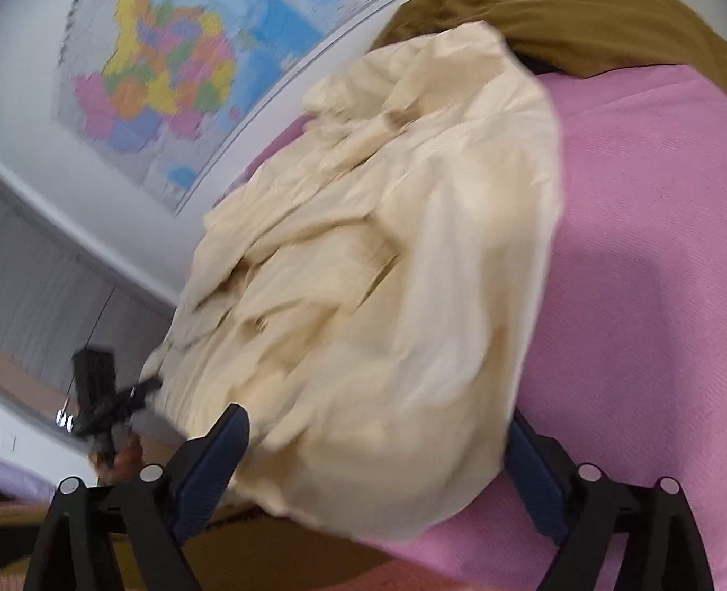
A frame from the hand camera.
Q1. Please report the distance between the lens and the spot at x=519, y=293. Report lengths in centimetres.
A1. 11.0 cm

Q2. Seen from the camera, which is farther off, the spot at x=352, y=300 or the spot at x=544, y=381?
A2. the spot at x=352, y=300

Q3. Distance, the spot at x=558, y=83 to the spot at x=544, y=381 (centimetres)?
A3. 25.5 cm

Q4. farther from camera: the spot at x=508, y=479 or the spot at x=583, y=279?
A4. the spot at x=583, y=279

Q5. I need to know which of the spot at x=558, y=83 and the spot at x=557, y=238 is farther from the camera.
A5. the spot at x=558, y=83

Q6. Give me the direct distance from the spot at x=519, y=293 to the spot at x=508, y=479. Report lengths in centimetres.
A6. 7.0 cm

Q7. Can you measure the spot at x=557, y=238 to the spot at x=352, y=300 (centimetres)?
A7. 10.8 cm

